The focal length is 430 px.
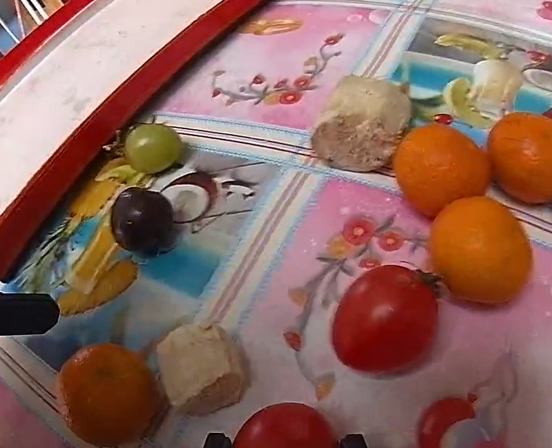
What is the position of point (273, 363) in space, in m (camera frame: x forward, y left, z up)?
(0.139, 0.001, -0.047)

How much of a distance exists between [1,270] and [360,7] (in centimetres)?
27.1

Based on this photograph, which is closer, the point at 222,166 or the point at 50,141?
the point at 222,166

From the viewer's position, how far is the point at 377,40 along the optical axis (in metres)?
0.234

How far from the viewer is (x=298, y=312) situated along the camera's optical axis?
0.485 ft

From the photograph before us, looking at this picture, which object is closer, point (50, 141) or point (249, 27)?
point (50, 141)

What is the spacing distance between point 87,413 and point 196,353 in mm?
42

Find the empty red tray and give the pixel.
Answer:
(50, 91)

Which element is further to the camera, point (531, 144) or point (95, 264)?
point (95, 264)

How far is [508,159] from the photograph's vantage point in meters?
0.138

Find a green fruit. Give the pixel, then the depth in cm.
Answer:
[152,146], 19.7 cm

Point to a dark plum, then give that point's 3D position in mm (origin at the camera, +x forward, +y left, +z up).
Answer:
(143, 219), at (168, 54, 4)

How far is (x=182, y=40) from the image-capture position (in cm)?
24.2

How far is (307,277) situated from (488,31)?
199 millimetres

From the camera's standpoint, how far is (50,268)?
7.79 inches

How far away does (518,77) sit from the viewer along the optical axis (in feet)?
0.635

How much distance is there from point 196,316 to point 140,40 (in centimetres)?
24.5

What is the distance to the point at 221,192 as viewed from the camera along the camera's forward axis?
0.191m

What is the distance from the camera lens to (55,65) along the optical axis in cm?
32.5

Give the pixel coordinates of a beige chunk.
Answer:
[203, 369]

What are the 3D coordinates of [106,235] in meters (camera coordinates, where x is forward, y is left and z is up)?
(0.198, 0.083, -0.002)
